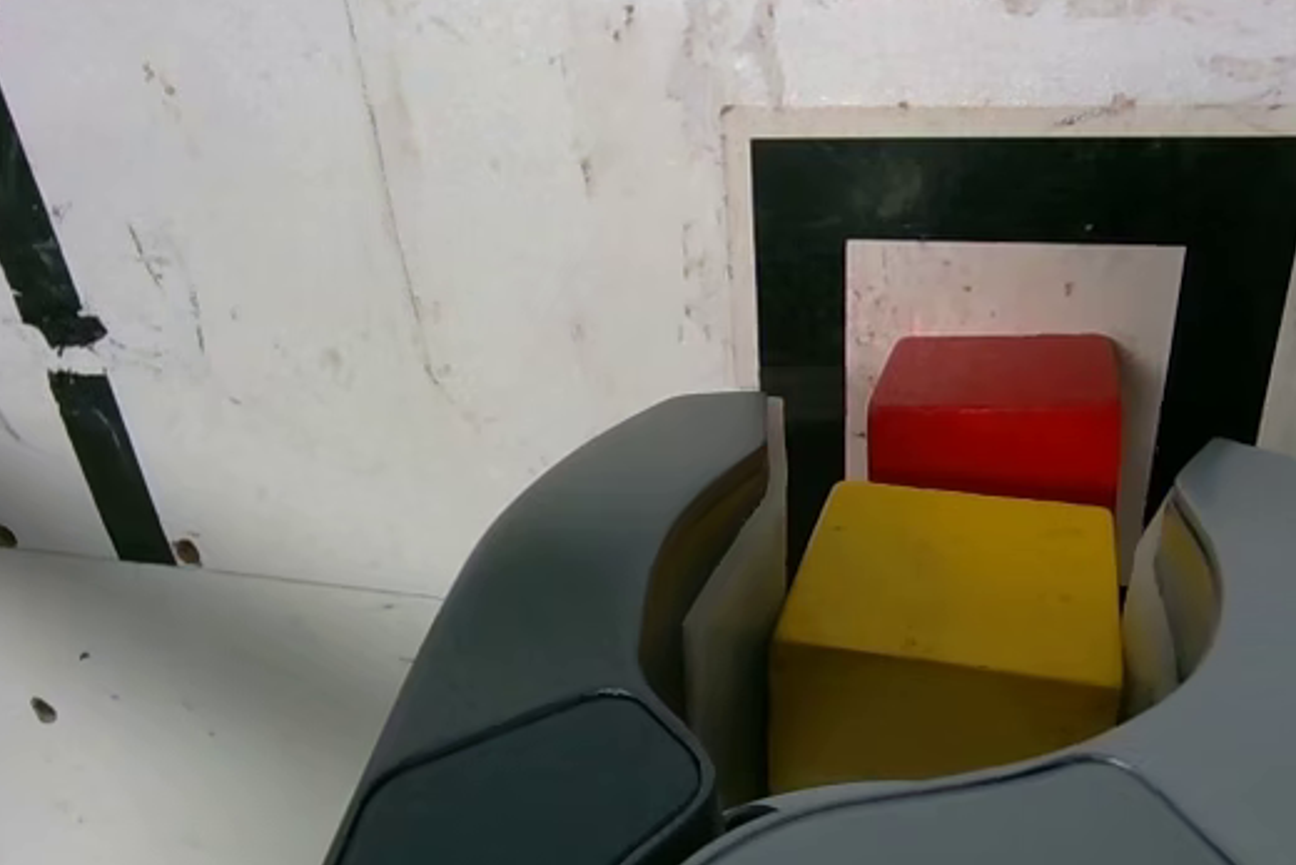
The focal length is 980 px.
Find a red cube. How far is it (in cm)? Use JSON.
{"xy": [1003, 415], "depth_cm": 15.6}
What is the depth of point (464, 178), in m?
0.199
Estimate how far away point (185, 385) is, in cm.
24.1
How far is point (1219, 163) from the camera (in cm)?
16.5
